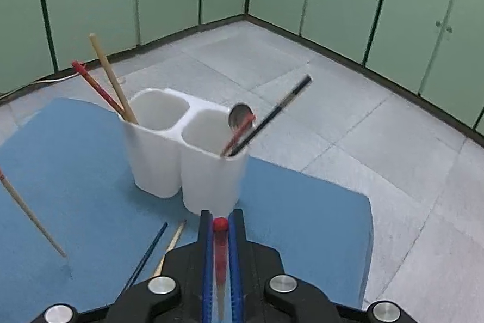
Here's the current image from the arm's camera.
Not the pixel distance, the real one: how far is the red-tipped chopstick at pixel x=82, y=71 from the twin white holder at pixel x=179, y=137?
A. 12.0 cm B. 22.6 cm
A. 12.0 cm
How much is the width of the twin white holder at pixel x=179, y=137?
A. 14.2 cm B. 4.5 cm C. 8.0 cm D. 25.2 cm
A. 14.2 cm
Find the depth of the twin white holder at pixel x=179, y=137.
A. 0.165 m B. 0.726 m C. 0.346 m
C. 0.346 m
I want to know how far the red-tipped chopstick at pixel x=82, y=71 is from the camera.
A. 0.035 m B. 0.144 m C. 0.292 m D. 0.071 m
C. 0.292 m
